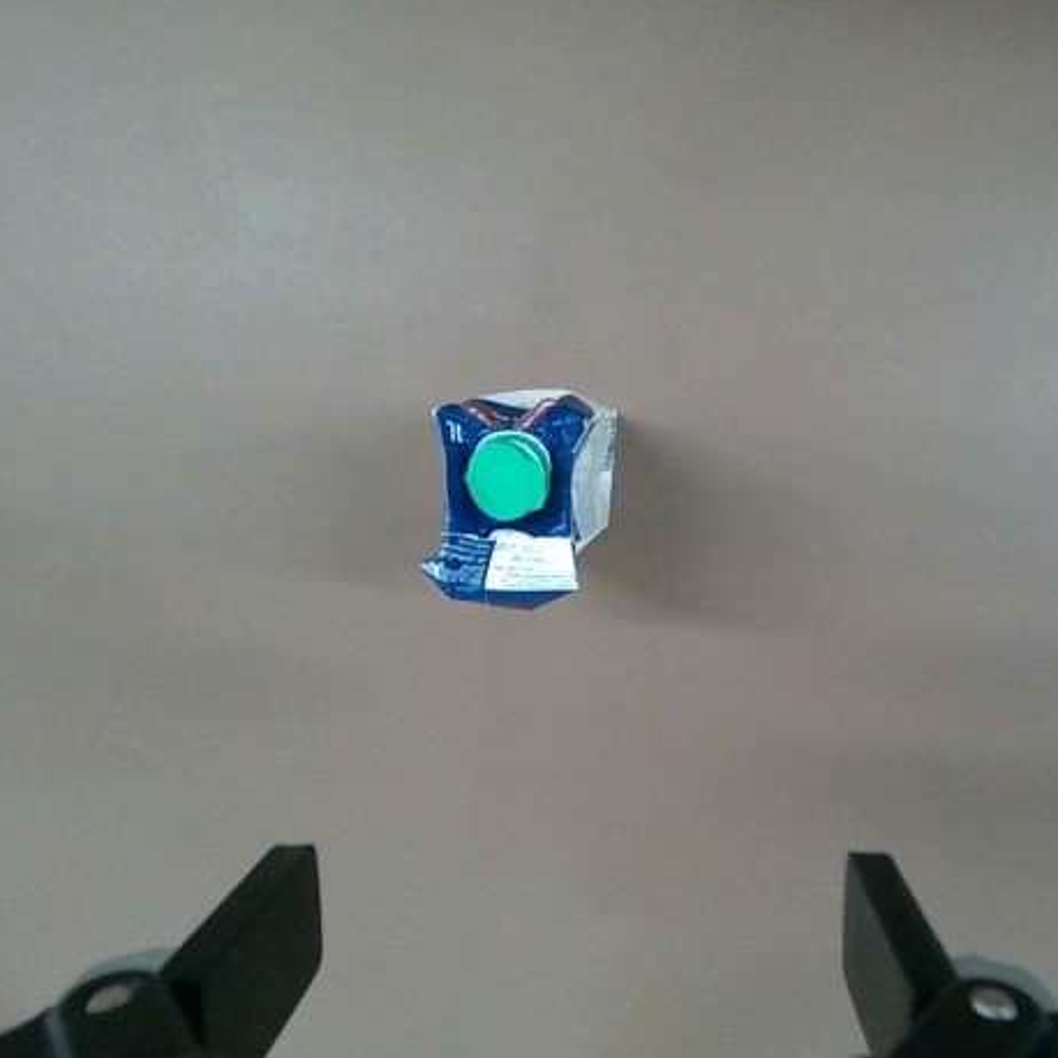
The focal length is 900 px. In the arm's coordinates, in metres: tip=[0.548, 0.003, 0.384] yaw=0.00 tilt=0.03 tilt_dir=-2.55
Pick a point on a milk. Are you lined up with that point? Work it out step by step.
Milk: at (513, 507)
Going straight down, the gripper lands at: (644, 562)
Error right in the picture ≈ -0.044 m
Error up in the picture ≈ 0.052 m
Picture right, in the arm's axes = (cos(yaw), sin(yaw)) = (cos(0.00), sin(0.00)) = (1.000, 0.000)
Picture up, in the arm's axes = (-sin(yaw), cos(yaw)) = (0.000, 1.000)
Move = error right * picture right + error up * picture up = -0.044 * (1.000, 0.000) + 0.052 * (0.000, 1.000) = (-0.044, 0.052) m
Target = tip + move = (0.548, 0.003) + (-0.044, 0.052) = (0.504, 0.055) m
Length of the move = sqrt((-0.044)^2 + 0.052^2) = 0.068 m
Lined up (within 0.02 m)? 0.068 >= 0.02, so no
